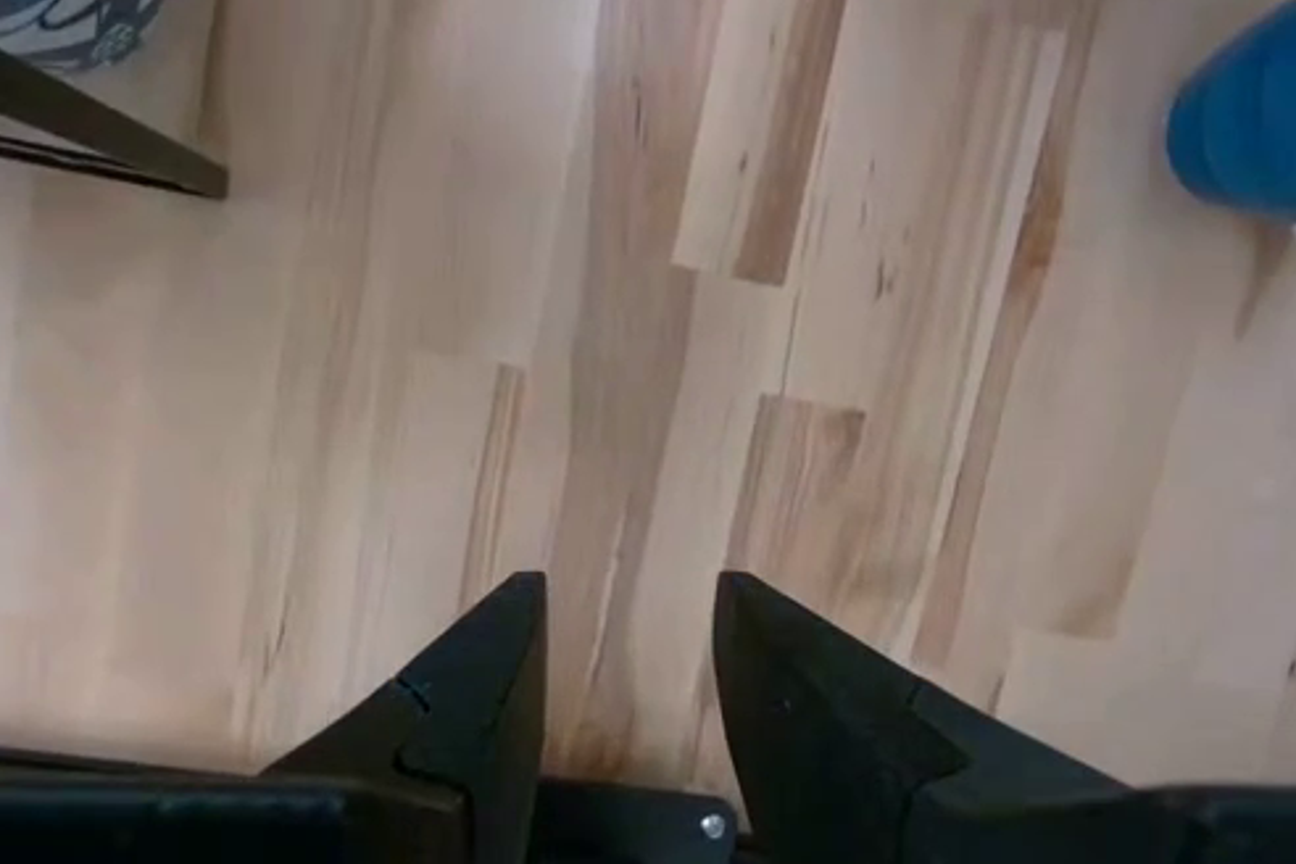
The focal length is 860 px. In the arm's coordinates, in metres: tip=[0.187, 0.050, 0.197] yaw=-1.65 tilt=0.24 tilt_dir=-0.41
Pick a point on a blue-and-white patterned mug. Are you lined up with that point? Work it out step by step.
Blue-and-white patterned mug: at (69, 25)
Spot straight below the gripper: (548, 448)
Offset right in the picture: about -0.114 m
Offset up in the picture: about 0.109 m
Picture right, in the arm's axes = (cos(yaw), sin(yaw)) = (cos(-1.65), sin(-1.65)) = (-0.079, -0.997)
Picture up, in the arm's axes = (-sin(yaw), cos(yaw)) = (0.997, -0.079)
Move = offset right * picture right + offset up * picture up = -0.114 * (-0.079, -0.997) + 0.109 * (0.997, -0.079) = (0.118, 0.105) m
New position = tip + move = (0.187, 0.050) + (0.118, 0.105) = (0.305, 0.155) m
Length of the move = sqrt(0.118^2 + 0.105^2) = 0.158 m
Lined up (within 0.02 m)? 0.158 >= 0.02, so no
